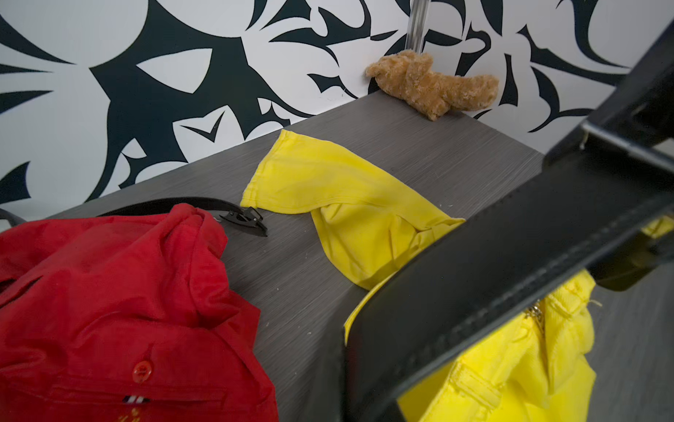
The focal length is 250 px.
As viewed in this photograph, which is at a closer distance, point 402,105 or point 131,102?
point 131,102

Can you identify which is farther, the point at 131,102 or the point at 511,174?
the point at 511,174

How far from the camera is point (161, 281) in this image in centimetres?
24.1

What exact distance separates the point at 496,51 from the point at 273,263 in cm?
65.6

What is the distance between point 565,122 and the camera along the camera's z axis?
0.512 metres

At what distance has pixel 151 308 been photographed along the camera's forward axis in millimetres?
225

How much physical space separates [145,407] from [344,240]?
0.237 metres

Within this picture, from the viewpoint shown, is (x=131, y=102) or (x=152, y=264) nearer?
(x=152, y=264)

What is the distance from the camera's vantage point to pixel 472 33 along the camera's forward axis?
57.7cm

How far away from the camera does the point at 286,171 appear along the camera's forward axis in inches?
18.11

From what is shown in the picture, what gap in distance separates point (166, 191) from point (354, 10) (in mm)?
554

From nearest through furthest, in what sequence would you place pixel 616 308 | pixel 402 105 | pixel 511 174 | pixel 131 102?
1. pixel 616 308
2. pixel 131 102
3. pixel 511 174
4. pixel 402 105

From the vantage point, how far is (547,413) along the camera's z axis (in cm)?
20.7

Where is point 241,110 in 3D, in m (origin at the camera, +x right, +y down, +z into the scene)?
(-0.208, -0.207, 0.540)

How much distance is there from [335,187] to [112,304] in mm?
285

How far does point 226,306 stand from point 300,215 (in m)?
0.200

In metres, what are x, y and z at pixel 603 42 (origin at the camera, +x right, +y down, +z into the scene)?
(0.483, -0.286, 0.417)

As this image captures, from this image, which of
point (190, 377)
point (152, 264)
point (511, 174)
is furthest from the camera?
point (511, 174)

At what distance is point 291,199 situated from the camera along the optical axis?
1.353ft

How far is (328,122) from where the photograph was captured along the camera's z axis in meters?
0.615

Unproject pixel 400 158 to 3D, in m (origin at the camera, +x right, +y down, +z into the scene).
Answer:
(0.135, -0.104, 0.511)

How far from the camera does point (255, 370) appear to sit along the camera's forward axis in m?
0.221

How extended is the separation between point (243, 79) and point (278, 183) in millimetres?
235
